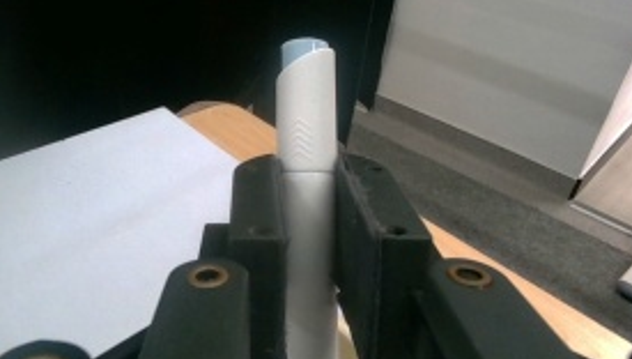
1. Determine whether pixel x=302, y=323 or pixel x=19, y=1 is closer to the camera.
pixel x=302, y=323
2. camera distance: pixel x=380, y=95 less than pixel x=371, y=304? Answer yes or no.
no
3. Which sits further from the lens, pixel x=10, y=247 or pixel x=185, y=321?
pixel x=10, y=247
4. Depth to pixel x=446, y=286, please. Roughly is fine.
3 inches
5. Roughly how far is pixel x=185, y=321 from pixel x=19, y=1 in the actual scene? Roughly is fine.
32 inches
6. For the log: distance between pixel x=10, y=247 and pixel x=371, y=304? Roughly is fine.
15 inches
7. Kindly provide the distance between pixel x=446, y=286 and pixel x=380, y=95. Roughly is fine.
77 inches
